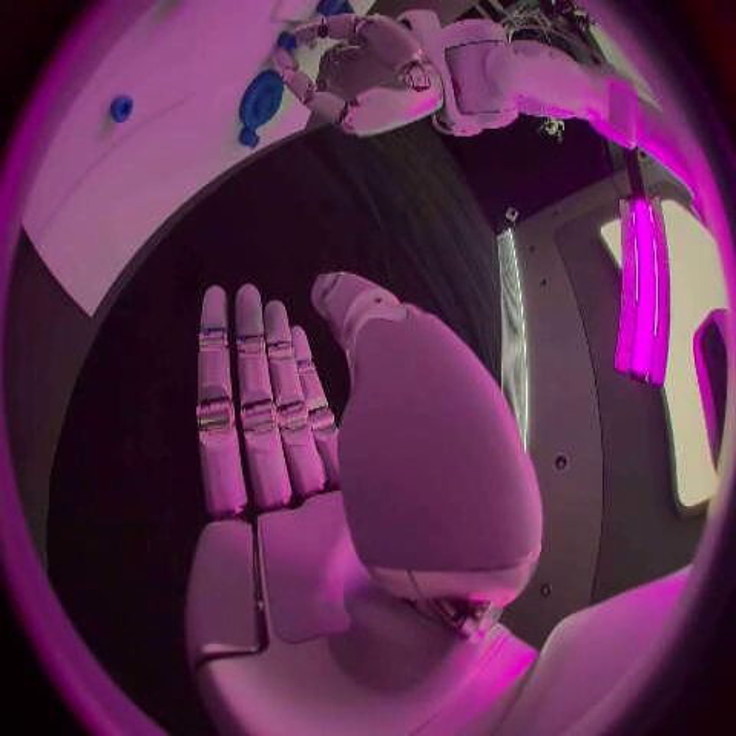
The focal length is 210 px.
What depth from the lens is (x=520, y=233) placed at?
1.935 meters

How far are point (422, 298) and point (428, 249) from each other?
0.283 metres

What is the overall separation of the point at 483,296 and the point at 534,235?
1.195 meters

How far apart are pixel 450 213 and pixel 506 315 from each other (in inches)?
45.84

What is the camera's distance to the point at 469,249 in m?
1.501

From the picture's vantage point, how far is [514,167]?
1513mm

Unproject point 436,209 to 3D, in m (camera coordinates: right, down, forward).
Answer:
(0.497, -0.840, 1.181)

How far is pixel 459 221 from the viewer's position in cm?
142.7

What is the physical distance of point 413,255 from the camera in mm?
961

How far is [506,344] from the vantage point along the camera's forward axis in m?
1.801

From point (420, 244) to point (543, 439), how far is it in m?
1.470

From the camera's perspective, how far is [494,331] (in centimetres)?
173.4

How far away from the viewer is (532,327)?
156.7 centimetres

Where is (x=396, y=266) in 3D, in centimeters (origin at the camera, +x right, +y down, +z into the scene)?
(15.3, -35.5, 87.0)

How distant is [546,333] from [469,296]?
0.871 meters

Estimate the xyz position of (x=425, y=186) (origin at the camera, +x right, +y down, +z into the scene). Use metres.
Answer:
(0.420, -0.952, 1.133)

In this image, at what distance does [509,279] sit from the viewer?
6.484 ft
